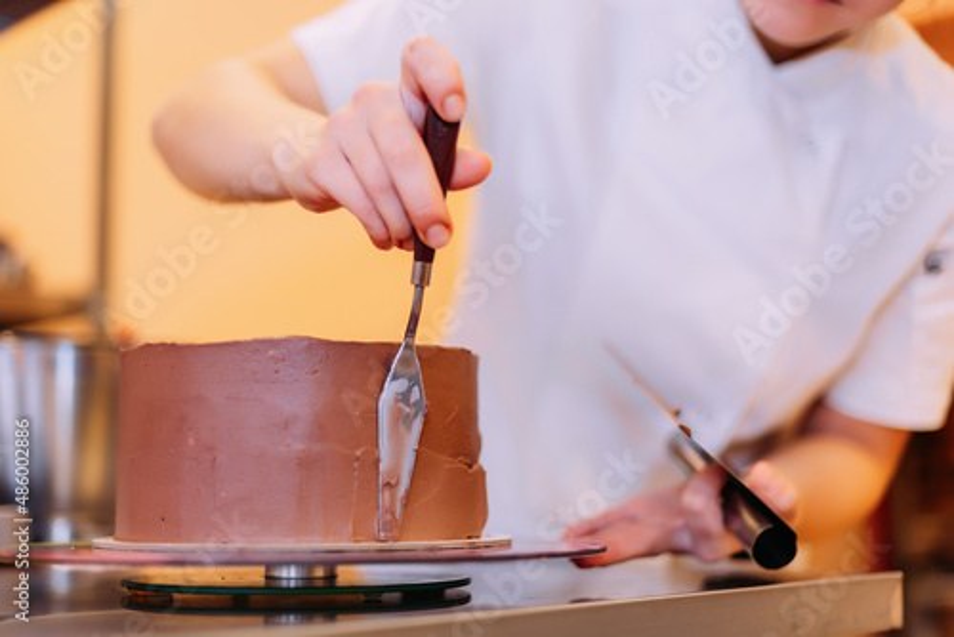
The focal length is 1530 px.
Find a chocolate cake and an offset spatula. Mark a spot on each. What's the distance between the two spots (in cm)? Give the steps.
Chocolate cake: at (287, 445), depth ≈ 77.9 cm
Offset spatula: at (405, 367), depth ≈ 79.5 cm
Difference across the image ≈ 7.1 cm
Depth difference = 79.5 − 77.9 = 1.6 cm
Distance = √(difference across the image² + depth difference²) = √(7.1² + 1.6²) = 7.3 cm
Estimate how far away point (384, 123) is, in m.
0.823
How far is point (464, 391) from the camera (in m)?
0.837
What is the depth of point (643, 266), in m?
1.182
